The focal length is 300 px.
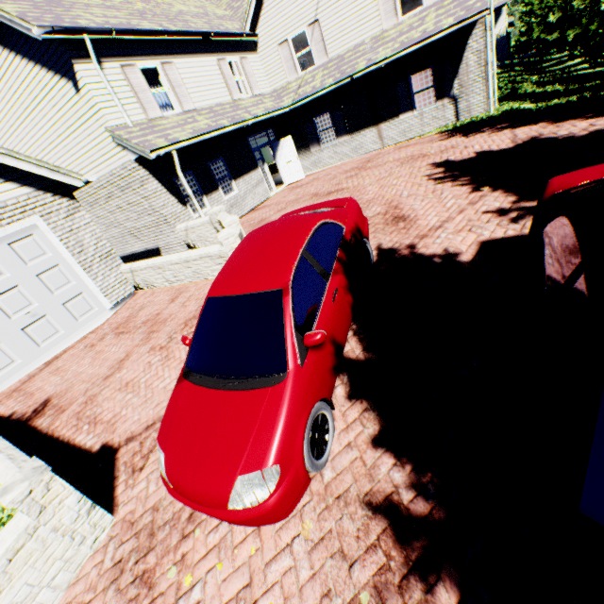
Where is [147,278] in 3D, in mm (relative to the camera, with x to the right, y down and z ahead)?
(-4678, -701, 9156)

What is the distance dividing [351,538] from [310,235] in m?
3.33

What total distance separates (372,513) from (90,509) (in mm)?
3536

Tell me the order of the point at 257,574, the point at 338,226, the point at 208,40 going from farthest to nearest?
the point at 208,40
the point at 338,226
the point at 257,574

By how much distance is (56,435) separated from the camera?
555cm

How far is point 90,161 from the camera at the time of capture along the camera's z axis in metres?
10.9

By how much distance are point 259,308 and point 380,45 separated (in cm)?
1484

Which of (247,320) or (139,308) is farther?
(139,308)

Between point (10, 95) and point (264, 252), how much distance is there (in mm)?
13532

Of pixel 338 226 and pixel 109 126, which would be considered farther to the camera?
pixel 109 126

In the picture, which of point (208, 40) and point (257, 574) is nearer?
point (257, 574)

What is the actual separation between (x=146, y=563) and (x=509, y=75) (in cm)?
4271

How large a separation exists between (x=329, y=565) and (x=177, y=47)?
15.9 m

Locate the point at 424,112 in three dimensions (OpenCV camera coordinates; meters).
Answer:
(5.68, -8.79, 14.03)

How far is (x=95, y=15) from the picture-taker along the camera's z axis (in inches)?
387

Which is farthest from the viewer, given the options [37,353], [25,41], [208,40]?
[208,40]

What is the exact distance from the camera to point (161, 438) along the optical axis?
3465 mm

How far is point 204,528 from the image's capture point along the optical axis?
345 cm

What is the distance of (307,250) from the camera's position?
3.89m

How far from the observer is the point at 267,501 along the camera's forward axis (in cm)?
273

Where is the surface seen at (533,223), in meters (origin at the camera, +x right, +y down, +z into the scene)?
(2.52, -0.86, 3.28)

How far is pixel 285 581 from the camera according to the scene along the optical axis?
2773 millimetres

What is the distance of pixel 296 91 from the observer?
1515 cm
